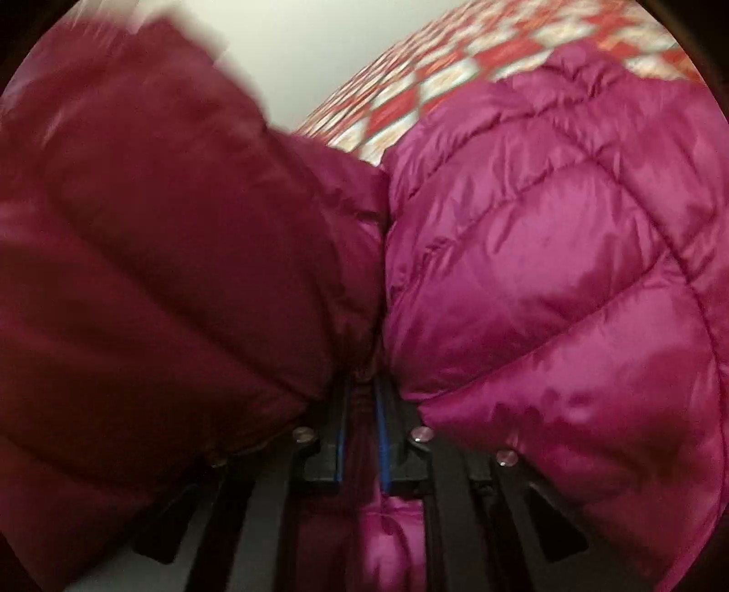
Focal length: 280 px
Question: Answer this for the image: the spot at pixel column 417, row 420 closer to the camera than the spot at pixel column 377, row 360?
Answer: yes

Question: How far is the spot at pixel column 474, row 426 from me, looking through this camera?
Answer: 3.1 inches

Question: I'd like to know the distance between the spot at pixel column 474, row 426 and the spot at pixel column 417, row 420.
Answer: 0.8 inches

